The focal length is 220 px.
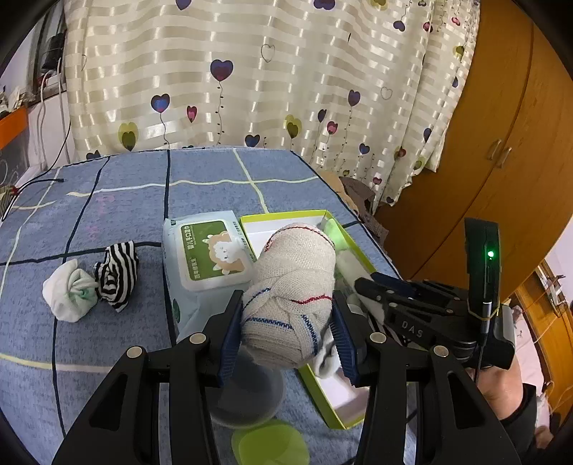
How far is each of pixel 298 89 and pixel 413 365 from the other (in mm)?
675

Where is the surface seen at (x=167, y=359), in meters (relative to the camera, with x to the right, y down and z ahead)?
(-0.044, 0.045, 0.065)

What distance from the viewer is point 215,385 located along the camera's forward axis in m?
0.063

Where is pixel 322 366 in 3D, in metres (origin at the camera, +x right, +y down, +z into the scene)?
(0.036, 0.120, 0.182)

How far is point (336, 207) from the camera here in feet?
1.383

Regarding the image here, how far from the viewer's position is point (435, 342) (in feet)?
0.383

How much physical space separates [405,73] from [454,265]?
807 mm

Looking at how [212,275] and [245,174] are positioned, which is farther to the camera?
[245,174]

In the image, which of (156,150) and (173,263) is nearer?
(173,263)

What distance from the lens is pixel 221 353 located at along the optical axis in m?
0.071

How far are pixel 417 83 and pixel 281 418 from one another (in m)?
0.974

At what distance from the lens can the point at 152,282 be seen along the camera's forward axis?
8.72 inches

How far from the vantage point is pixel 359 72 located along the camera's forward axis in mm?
552

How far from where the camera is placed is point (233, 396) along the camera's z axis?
0.417 ft

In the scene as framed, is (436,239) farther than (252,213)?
Yes

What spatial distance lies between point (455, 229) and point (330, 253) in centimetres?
93.2

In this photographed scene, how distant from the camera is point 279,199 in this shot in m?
0.405

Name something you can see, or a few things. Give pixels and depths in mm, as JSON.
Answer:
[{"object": "blue-checked table", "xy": [118, 200], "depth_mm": 297}, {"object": "wipes pack", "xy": [201, 258], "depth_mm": 186}, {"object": "cream knitted sock roll", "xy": [294, 282], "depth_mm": 99}]
